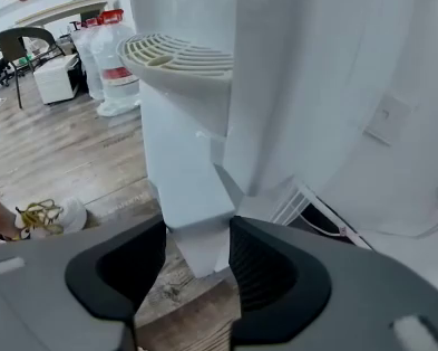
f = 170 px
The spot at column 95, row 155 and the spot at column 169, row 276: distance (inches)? Around 21.3 inches
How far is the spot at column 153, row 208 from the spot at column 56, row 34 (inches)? Around 160.1 inches
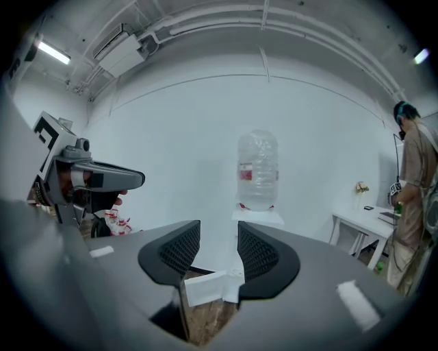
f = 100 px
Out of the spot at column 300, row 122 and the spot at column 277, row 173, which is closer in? The spot at column 277, row 173
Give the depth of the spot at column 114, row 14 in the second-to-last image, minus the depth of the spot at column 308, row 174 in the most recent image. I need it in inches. -10.9 inches
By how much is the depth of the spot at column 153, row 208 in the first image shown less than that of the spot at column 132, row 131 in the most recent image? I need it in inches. 23.2 inches
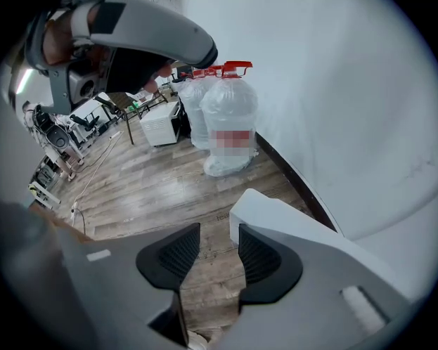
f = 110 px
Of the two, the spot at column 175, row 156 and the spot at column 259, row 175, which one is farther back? The spot at column 175, row 156
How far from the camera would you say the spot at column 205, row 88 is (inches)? Around 18.2 inches
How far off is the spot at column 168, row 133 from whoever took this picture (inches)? Around 31.1 inches
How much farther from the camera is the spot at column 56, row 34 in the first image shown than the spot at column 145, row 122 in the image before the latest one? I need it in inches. 20.8 inches
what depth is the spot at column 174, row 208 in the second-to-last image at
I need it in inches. Around 35.6 inches
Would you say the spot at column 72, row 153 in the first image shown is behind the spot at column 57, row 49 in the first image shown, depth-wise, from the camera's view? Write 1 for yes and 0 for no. 0
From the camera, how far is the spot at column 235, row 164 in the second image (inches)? Around 32.8 inches
